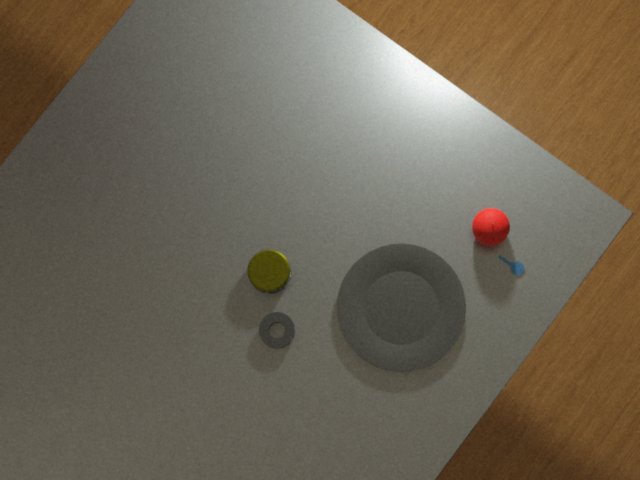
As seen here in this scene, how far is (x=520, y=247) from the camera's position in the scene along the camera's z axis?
8.555 feet

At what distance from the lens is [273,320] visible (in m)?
2.589

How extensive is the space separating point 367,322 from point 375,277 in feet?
0.297

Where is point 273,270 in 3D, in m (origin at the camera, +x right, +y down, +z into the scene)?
(-0.091, 0.060, 2.590)

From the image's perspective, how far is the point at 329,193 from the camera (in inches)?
104.16

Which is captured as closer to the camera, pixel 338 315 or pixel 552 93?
pixel 338 315

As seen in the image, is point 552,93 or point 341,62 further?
point 552,93

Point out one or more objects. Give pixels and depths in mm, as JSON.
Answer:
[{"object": "can", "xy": [269, 271], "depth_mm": 2590}]

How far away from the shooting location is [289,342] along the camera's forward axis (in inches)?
101.60

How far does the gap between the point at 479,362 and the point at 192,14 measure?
0.923m

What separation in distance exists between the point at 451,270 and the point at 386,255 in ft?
0.431

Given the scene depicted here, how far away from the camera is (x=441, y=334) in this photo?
2.576m

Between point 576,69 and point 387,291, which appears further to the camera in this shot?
point 576,69

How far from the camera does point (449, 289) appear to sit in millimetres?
2589

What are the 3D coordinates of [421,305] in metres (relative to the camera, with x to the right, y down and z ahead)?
(0.200, 0.129, 2.594)

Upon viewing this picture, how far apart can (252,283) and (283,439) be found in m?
0.311

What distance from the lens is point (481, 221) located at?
100.66 inches

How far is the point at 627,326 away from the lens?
3360 millimetres
